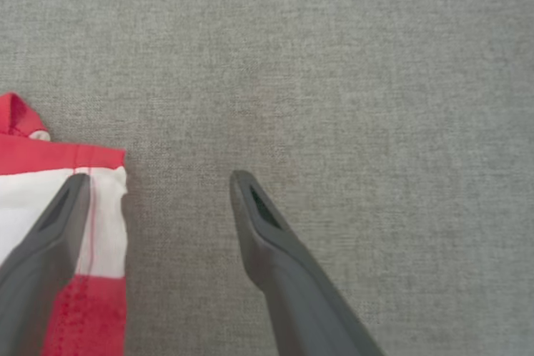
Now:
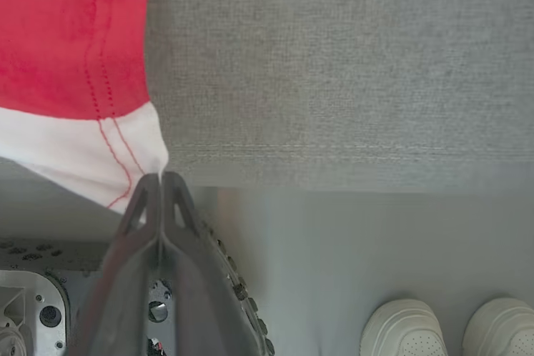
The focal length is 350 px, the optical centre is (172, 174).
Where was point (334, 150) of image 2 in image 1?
out of view
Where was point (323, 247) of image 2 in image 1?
out of view
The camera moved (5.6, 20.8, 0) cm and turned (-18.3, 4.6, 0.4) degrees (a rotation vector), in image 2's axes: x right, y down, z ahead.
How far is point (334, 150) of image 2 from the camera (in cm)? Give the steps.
Match in image 1: out of view, so can't triangulate
Depth by eye: about 17.8 cm
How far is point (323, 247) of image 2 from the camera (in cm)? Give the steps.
Match in image 1: out of view, so can't triangulate
Depth by eye: about 48.6 cm
